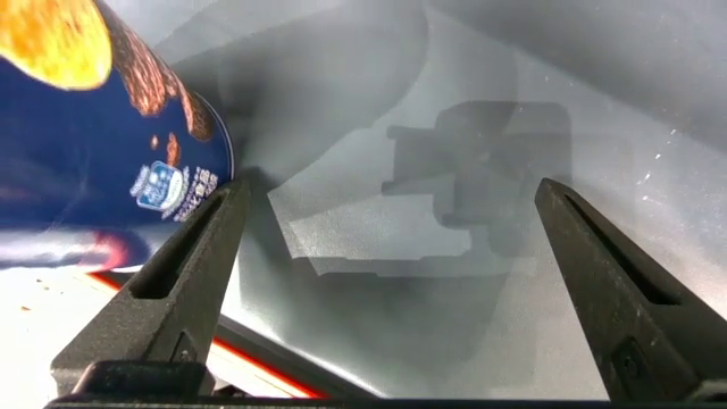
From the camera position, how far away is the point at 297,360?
5.15 inches

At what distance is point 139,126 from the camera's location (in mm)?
80

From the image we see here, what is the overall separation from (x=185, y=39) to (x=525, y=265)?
15.2 centimetres

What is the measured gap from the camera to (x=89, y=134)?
6.7 cm

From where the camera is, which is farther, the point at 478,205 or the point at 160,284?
the point at 478,205

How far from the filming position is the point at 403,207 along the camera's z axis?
136 mm

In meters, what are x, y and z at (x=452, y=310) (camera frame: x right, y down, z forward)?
(0.032, 0.037, 0.133)

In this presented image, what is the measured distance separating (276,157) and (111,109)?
0.068 metres

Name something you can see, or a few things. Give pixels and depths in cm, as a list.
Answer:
- blue can (102, 148): 7.1 cm

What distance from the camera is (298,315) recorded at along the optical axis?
5.20 inches

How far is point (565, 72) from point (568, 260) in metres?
0.084

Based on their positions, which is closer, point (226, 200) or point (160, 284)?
point (160, 284)

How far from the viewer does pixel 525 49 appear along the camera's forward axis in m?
0.147

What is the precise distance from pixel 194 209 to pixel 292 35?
0.259ft

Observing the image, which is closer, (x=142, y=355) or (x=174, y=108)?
(x=142, y=355)

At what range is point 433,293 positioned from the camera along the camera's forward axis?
13.3cm

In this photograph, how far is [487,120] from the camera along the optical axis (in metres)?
0.142

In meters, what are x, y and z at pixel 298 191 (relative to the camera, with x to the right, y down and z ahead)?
(-0.024, -0.005, 0.136)
